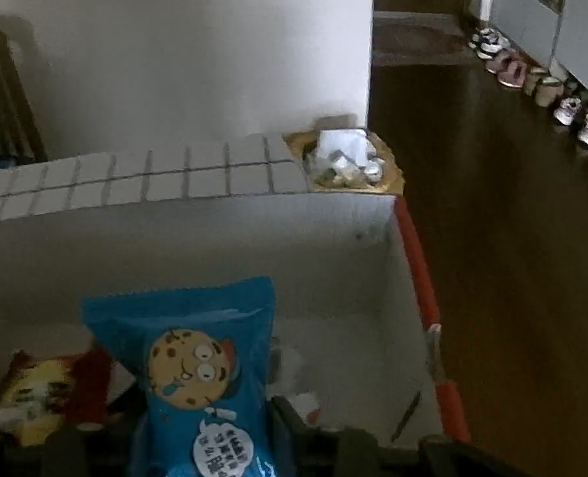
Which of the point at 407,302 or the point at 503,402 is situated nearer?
the point at 407,302

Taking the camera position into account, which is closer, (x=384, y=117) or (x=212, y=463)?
(x=212, y=463)

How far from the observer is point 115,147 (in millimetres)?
1190

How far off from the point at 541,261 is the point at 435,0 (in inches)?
72.91

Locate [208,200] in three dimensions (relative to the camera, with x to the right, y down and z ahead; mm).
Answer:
(-47, -21, 267)

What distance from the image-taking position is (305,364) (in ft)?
1.027

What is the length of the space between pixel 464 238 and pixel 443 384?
4.360ft

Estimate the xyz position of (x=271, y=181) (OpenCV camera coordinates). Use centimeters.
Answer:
(-1.9, -5.1, 43.8)

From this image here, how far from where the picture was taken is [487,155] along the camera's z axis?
173.6 cm

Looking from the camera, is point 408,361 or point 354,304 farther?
point 354,304

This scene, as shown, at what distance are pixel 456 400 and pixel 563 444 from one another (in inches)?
42.14

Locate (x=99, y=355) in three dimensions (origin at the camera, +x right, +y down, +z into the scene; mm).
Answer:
(-106, 63, 247)

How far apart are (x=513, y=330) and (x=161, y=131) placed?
3.464 ft

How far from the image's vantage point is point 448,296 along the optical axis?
128.6 cm

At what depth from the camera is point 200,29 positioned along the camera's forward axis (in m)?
1.008

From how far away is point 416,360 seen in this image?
0.753ft

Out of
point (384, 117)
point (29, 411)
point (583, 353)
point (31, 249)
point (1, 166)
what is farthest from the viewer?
point (384, 117)

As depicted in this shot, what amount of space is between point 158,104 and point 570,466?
4.340 ft

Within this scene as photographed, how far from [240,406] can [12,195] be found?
1.403 ft

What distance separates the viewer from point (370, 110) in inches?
75.35

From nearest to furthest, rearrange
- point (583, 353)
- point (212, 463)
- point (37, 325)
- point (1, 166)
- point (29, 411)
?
point (212, 463) < point (29, 411) < point (37, 325) < point (1, 166) < point (583, 353)

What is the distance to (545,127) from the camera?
1888mm

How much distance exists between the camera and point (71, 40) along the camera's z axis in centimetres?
95.8
